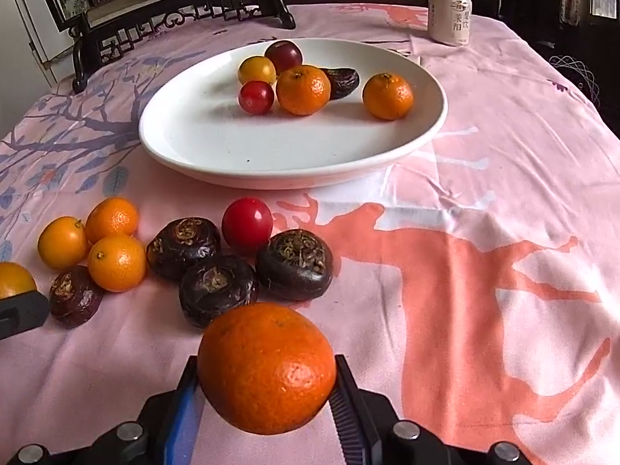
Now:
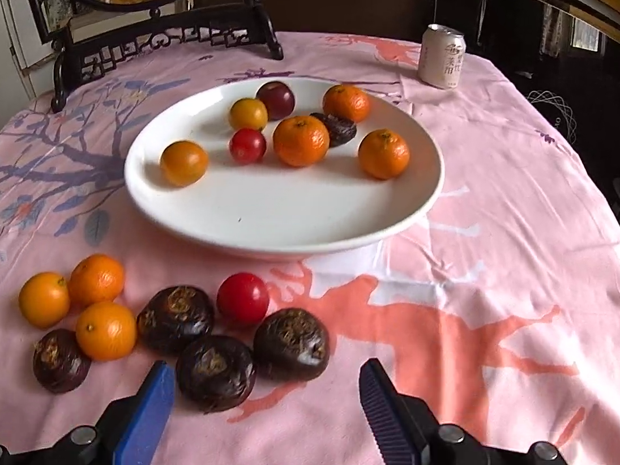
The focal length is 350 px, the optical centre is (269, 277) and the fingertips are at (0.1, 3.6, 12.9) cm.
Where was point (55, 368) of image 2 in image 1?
[67, 299]
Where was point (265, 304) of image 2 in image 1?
[268, 227]
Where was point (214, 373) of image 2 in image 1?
[215, 289]
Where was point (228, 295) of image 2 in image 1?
[231, 219]
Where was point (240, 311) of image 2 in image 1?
[244, 234]
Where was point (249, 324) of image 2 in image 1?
[252, 246]
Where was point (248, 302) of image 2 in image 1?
[251, 224]
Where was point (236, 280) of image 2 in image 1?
[240, 204]
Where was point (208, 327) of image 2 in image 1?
[213, 252]
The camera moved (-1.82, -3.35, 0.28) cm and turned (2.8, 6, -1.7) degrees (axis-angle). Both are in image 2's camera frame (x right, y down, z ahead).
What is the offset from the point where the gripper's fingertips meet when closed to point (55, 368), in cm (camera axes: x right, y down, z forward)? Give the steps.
Same point in image 1: (67, 299)
Lens distortion: too large to triangulate
Estimated depth: about 16.7 cm
Right of the camera: about -12.1 cm
Down from the camera: about 5.2 cm
From the fingertips = (right, down, depth) - fingertips = (-12.1, 5.2, 16.7) - (0.1, 3.6, 12.9) = (-12.2, 1.6, 3.8) cm
Between the fingers? no
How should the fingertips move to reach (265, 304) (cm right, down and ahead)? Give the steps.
Same point in image 1: (268, 227)
Lens distortion: small
Without the rotation = (268, 227) rotated by (-2.8, -6, 1.7) degrees = (233, 244)
Shift in y = 244 - 304 = -60 px
Pixels from centre = 244 - 277 = -33 px
Depth = (focal length * move down - pixels from centre * move ahead) / shift = (350 * (-3.35) - (-33) * 0.28) / (-60) = (-1172.5 - (-9.24)) / (-60) = -1163.26 / (-60) = 19.4 cm
Right of the camera = (x - centre x) * depth / focal length = (265 - 269) * 19.4 / 350 = -0.2 cm
Down from the camera = (y - centre y) * depth / focal length = (304 - 277) * 19.4 / 350 = 1.5 cm
From the fingertips = (right, down, depth) - fingertips = (-0.2, 1.5, 19.4) - (0.1, 3.6, 12.9) = (-0.3, -2.1, 6.5) cm
Between the fingers? no
